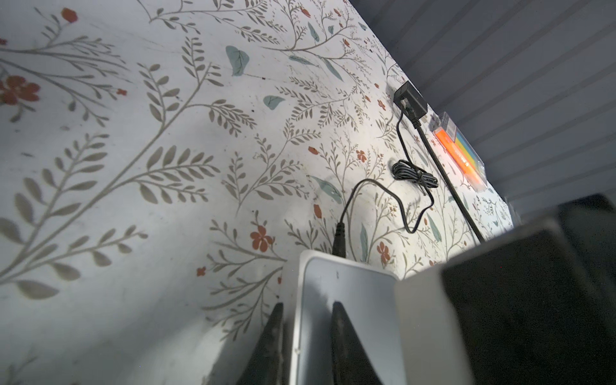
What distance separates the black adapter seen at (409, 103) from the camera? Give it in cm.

approx. 32.6 cm

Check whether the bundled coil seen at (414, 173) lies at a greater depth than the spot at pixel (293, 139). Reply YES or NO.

YES

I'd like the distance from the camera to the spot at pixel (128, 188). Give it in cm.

approx. 9.4 cm

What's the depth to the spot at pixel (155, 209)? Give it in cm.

approx. 9.6 cm

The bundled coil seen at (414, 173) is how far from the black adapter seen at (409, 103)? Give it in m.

approx. 0.129 m

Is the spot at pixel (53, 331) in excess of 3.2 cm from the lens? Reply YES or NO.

YES

